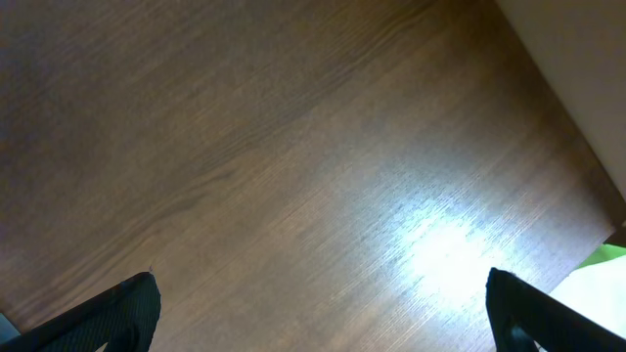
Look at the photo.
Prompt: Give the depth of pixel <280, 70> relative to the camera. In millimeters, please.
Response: about 348 millimeters

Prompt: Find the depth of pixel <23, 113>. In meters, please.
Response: about 0.310 meters

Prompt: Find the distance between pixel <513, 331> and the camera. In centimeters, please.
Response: about 8.2 centimeters

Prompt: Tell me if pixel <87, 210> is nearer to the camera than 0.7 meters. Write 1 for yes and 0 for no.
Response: 1

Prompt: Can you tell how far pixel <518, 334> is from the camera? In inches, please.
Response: about 3.2 inches

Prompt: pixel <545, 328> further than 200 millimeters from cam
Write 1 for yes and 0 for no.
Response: 0

